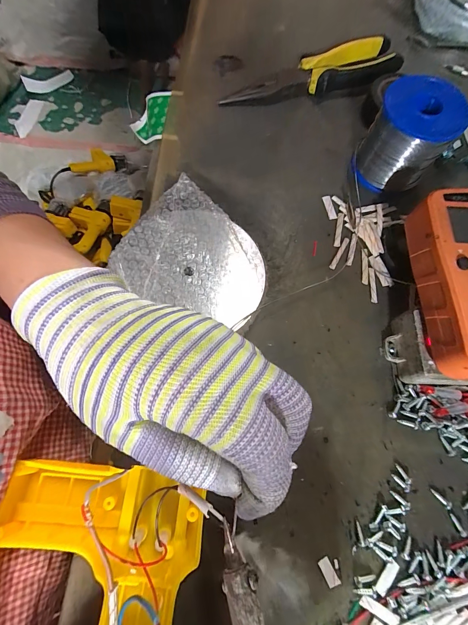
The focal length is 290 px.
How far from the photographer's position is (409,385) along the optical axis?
0.22 m

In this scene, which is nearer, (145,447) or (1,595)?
(145,447)

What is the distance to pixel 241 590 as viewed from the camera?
0.12 meters

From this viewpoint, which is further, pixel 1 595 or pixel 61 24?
pixel 61 24

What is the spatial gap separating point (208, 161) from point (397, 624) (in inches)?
14.67

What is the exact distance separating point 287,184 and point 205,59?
0.558ft

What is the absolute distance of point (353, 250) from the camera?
0.26m

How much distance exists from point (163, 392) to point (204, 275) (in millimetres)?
129

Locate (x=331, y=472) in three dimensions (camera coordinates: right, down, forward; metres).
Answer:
(0.070, 0.114, 0.207)

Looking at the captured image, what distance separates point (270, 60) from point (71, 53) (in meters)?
1.63

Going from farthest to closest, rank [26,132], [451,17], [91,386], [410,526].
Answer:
[26,132] → [451,17] → [410,526] → [91,386]

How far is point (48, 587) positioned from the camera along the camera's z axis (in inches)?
7.94

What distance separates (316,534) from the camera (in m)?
0.20

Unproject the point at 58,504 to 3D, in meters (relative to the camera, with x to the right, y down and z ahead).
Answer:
(-0.111, 0.122, 0.184)

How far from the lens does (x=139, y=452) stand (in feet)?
0.41

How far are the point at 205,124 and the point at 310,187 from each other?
121 millimetres

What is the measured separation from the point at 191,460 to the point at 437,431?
0.19 m

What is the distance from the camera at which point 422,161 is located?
0.25 m

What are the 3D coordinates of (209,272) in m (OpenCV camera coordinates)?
(-0.019, -0.031, 0.224)

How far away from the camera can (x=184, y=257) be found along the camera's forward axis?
227 millimetres

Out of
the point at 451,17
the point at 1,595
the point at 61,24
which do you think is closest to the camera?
the point at 1,595

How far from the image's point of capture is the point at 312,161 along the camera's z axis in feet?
0.95

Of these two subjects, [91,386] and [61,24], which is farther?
[61,24]
